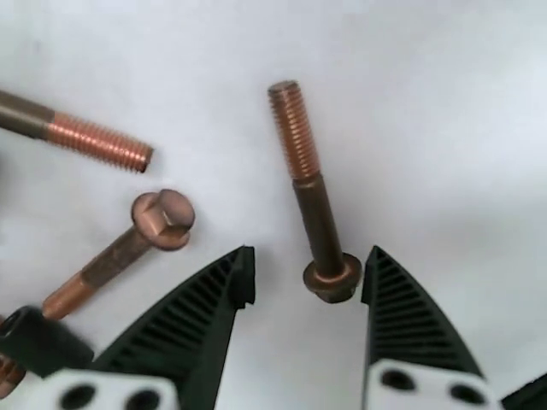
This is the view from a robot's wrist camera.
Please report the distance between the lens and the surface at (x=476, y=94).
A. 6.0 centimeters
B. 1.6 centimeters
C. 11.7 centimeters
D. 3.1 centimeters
C. 11.7 centimeters
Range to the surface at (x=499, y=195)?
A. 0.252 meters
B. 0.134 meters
B. 0.134 meters
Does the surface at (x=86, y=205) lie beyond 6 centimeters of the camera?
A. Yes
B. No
A. Yes
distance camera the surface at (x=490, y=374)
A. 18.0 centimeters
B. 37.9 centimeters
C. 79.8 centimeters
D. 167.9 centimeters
A. 18.0 centimeters
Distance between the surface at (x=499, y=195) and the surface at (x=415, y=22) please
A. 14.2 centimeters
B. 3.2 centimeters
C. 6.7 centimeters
C. 6.7 centimeters
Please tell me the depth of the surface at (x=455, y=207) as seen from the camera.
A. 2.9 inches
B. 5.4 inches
B. 5.4 inches
